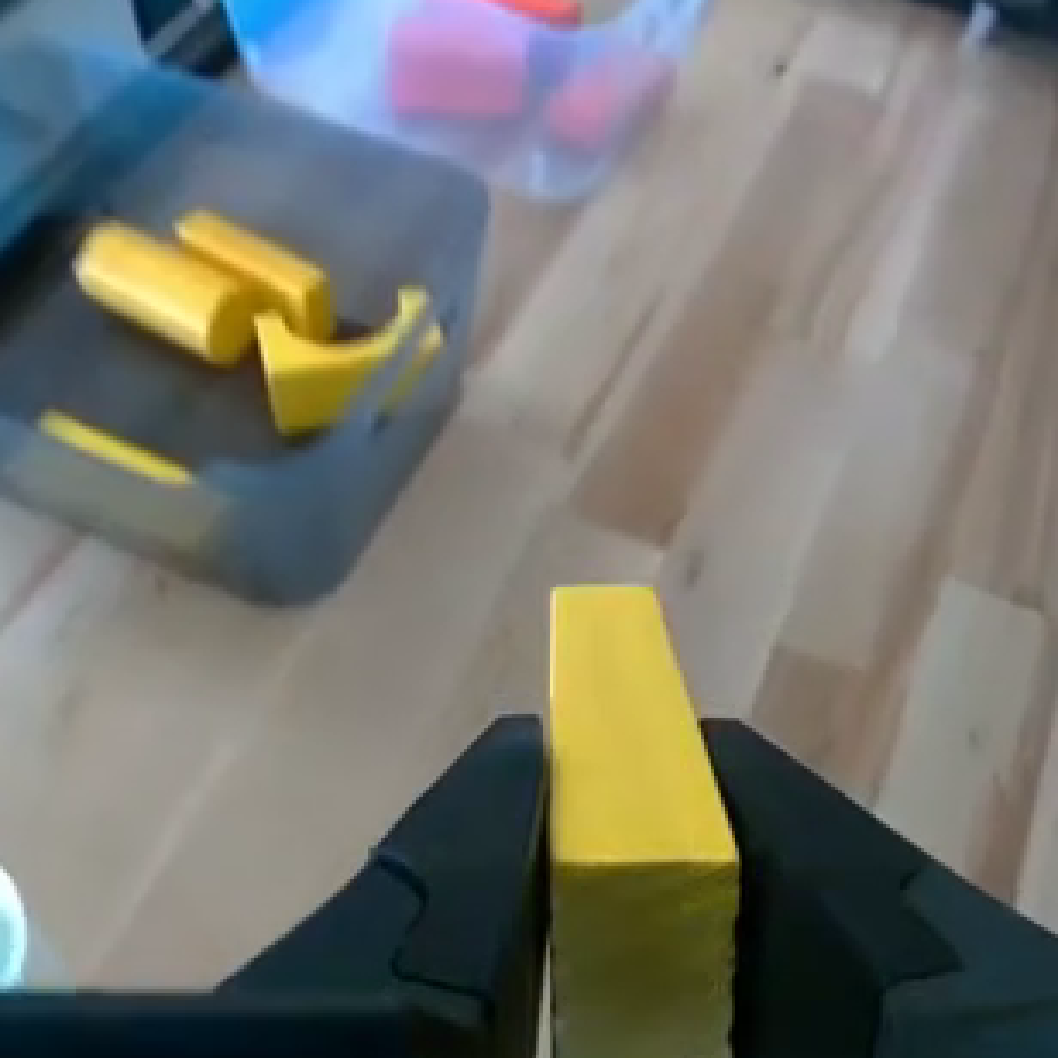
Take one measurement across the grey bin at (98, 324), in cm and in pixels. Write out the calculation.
Real span: about 15.6 cm
Edge pixels: (24, 504), (200, 79)
Apparent span = sqrt((200 - 24)^2 + (504 - 79)^2) = 460 px
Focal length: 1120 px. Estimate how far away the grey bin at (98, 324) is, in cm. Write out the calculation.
Distance from the camera = focal length * real span / apparent span = 1120 * 15.6 / 460 = 38.0 cm
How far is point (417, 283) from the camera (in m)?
0.404
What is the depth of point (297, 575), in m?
0.346
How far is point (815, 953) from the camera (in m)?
0.070
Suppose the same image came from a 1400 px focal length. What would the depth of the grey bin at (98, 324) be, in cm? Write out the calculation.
Distance from the camera = focal length * real span / apparent span = 1400 * 15.6 / 460 = 47.5 cm
